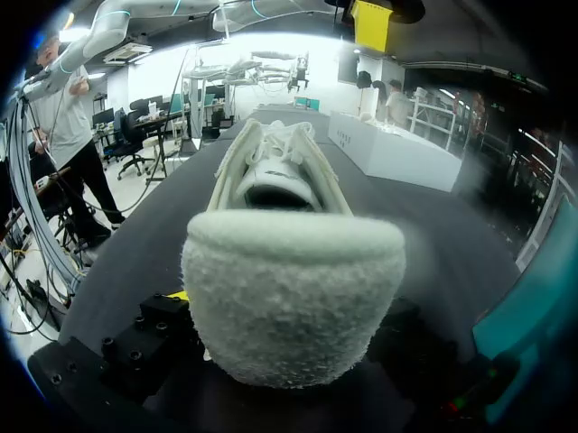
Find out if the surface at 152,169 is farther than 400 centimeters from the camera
Nope.
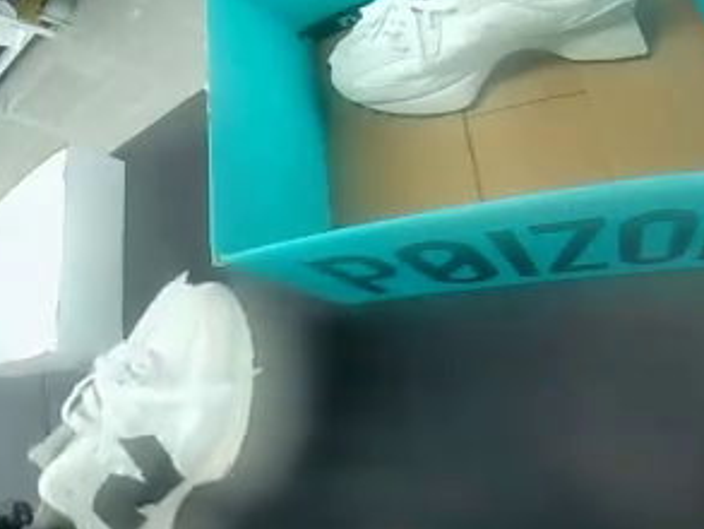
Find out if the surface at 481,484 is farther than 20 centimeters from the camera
Yep.
